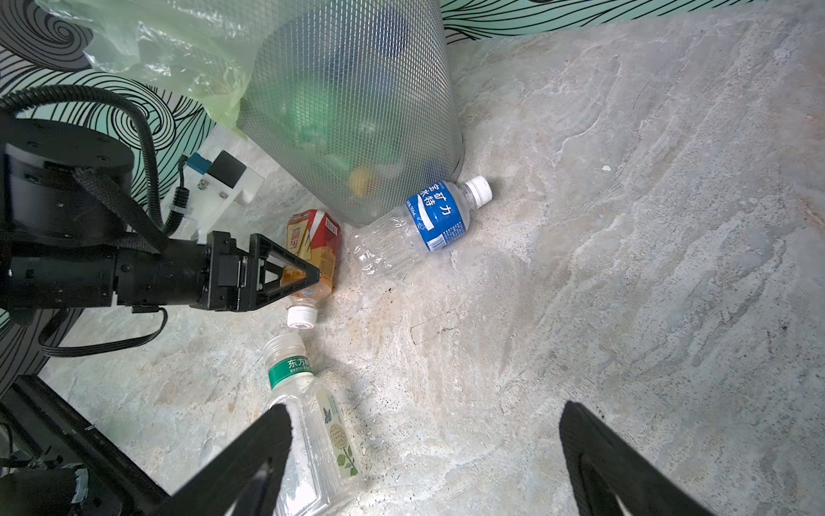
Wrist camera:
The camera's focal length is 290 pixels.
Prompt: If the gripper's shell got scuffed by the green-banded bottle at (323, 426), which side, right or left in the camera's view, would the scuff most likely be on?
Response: left

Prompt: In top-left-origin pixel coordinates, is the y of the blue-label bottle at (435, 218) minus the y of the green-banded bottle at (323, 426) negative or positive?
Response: negative

